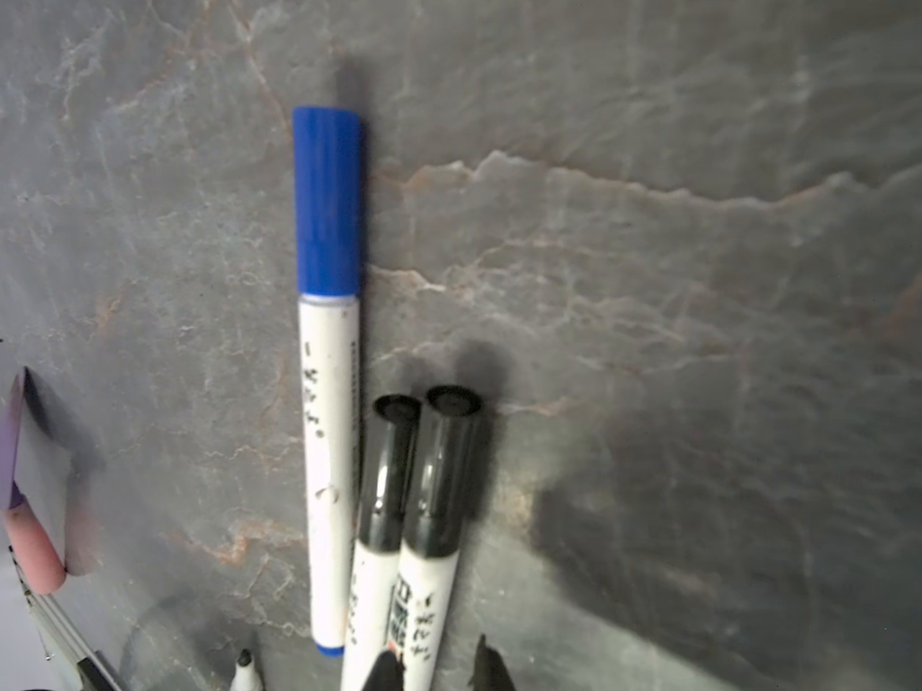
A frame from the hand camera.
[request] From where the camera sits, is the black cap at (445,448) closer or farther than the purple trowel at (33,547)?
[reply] Closer
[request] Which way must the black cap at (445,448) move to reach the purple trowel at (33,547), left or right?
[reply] Left
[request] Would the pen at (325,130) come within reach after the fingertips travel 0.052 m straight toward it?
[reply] No
